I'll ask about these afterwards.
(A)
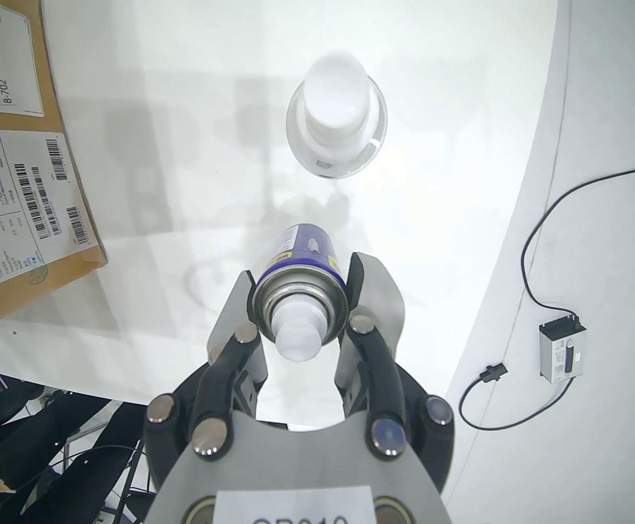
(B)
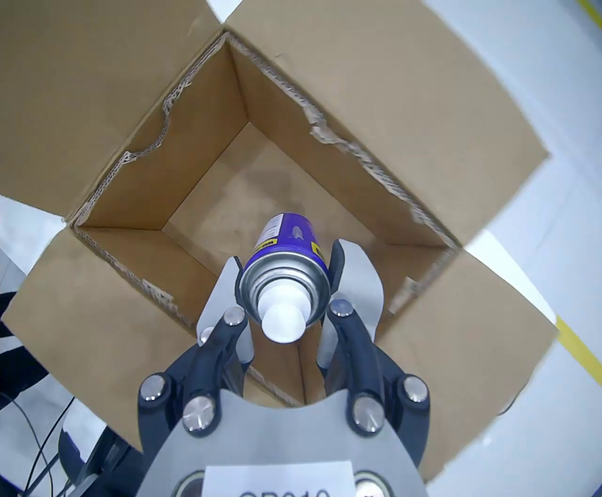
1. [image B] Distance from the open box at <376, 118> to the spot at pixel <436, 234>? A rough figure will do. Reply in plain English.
The estimated distance from the open box at <376, 118> to the spot at pixel <436, 234> is 125 millimetres.
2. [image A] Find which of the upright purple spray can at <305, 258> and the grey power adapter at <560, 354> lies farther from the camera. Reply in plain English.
Of the upright purple spray can at <305, 258> and the grey power adapter at <560, 354>, the one with the larger depth is the grey power adapter.
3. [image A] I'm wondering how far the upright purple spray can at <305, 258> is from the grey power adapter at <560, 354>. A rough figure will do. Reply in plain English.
The vector from the grey power adapter at <560, 354> to the upright purple spray can at <305, 258> has a length of 1057 millimetres.
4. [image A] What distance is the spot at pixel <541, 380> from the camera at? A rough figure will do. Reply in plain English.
The picture puts the spot at pixel <541, 380> at a depth of 822 millimetres.
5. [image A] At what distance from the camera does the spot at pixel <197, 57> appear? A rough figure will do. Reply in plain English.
The spot at pixel <197, 57> is at a depth of 164 millimetres.
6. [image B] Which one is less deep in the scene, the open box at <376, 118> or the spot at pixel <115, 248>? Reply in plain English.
The open box at <376, 118> and the spot at pixel <115, 248> differ in depth, and the closer of them is the open box at <376, 118>.
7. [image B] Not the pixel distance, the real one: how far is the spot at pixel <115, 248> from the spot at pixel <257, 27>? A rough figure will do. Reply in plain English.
The spot at pixel <115, 248> and the spot at pixel <257, 27> are 259 millimetres apart.
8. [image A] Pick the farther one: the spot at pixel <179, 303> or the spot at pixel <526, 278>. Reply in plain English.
Looking at the spot at pixel <179, 303> and the spot at pixel <526, 278>, the one further back is the spot at pixel <526, 278>.
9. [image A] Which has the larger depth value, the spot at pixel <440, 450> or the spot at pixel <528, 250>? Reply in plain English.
Of the spot at pixel <440, 450> and the spot at pixel <528, 250>, the more distant from the viewpoint is the spot at pixel <528, 250>.
